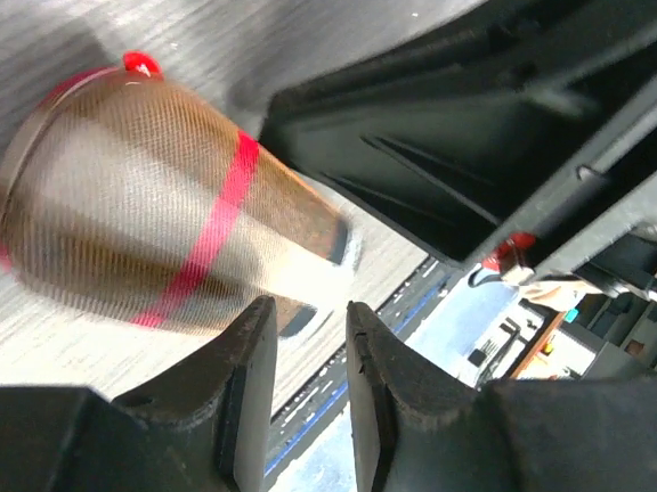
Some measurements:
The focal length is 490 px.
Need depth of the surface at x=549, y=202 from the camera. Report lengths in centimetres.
14.0 centimetres.

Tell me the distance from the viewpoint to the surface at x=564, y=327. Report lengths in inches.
131.8 inches.

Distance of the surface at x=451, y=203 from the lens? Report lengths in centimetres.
16.0 centimetres.

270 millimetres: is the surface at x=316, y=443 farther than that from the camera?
Yes.

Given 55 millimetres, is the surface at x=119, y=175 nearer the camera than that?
No.

